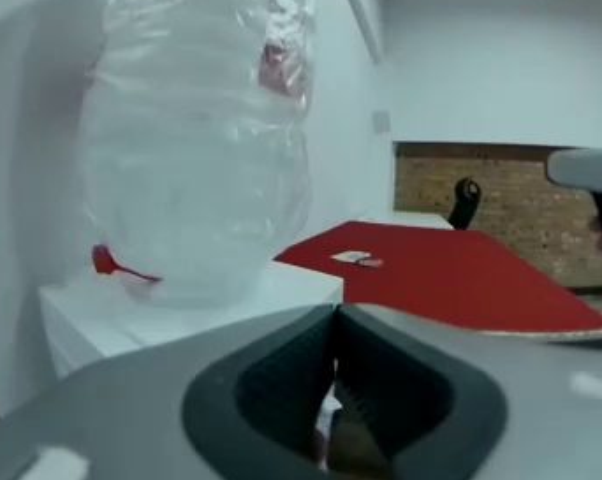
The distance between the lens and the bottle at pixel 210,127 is 7.1 in.
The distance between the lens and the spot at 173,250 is 8.1 in.
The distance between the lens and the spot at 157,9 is 5.8 in.
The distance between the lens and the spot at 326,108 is 39.6 in.
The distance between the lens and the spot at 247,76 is 7.3 in.
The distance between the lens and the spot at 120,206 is 7.5 in.
